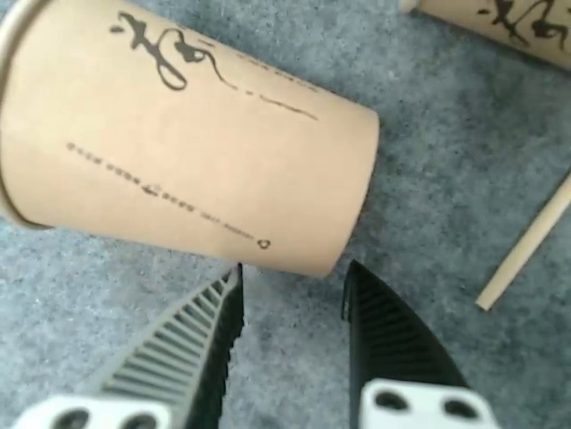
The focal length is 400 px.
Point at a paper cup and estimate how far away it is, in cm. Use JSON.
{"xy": [197, 152], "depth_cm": 9.5}
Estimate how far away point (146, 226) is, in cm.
10.3
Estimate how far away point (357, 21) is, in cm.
15.1
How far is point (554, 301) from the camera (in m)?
0.146
